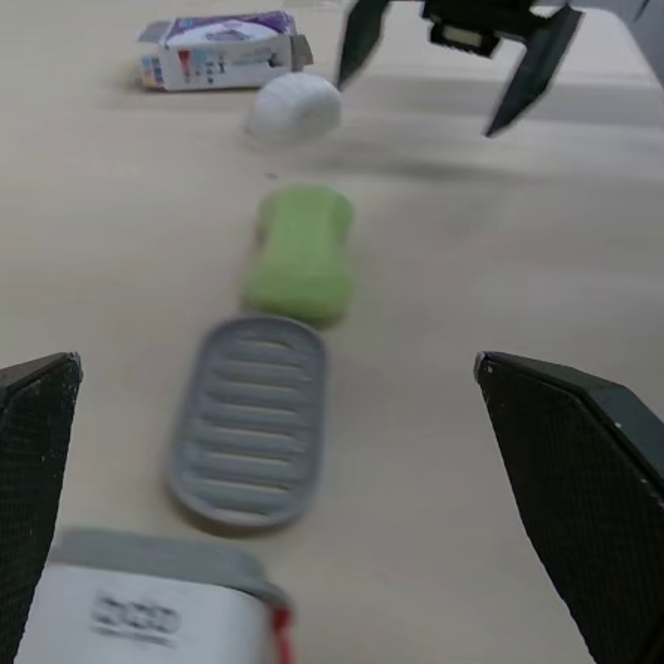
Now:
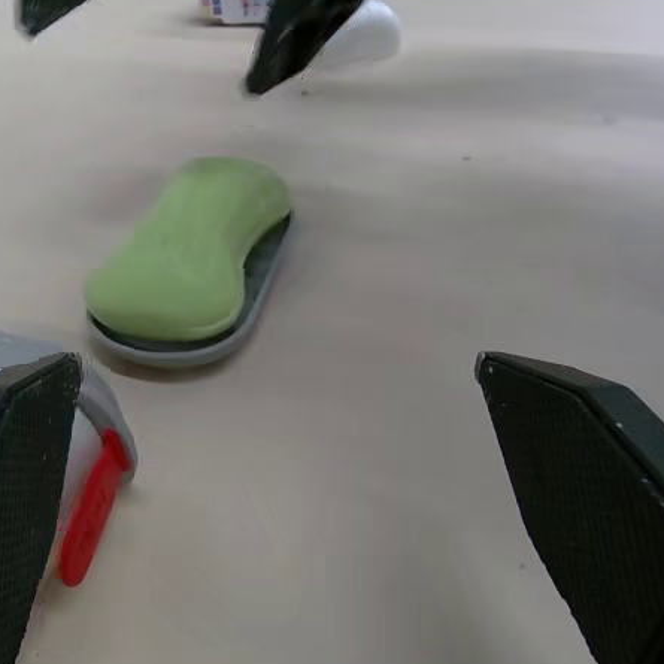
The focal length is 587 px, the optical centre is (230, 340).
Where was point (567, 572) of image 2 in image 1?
on the gripper
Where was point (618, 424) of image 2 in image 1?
on the gripper
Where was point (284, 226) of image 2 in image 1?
moved
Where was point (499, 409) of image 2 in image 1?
on the gripper
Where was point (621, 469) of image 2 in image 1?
on the gripper
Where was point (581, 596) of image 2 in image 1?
on the gripper
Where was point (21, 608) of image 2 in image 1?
on the gripper
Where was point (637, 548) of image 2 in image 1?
on the gripper
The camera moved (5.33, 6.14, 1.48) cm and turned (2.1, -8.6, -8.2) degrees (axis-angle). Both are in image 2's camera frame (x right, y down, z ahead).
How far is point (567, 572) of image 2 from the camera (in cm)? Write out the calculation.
Same point in image 1: it moves with the camera, so can't triangulate
Depth by eye ≈ 7.6 cm
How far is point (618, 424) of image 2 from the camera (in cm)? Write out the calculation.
Same point in image 1: it moves with the camera, so can't triangulate
Depth by eye ≈ 7.0 cm
